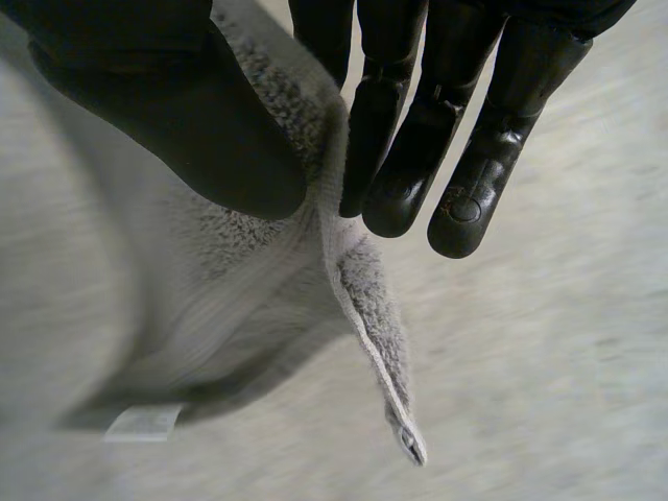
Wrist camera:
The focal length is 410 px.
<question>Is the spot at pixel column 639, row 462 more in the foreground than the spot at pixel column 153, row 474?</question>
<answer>No</answer>
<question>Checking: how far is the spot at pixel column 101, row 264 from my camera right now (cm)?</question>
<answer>The range from the camera to the spot at pixel column 101, row 264 is 53.4 centimeters.</answer>
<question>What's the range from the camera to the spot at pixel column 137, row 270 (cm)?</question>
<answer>In camera coordinates, the spot at pixel column 137, row 270 has a depth of 53.8 centimeters.</answer>
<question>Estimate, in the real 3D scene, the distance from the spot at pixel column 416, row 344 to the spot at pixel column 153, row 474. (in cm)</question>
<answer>Measured point to point, the spot at pixel column 416, row 344 and the spot at pixel column 153, row 474 are 36.3 centimeters apart.</answer>
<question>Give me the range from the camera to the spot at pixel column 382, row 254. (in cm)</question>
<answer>The spot at pixel column 382, row 254 is at a depth of 58.0 centimeters.</answer>
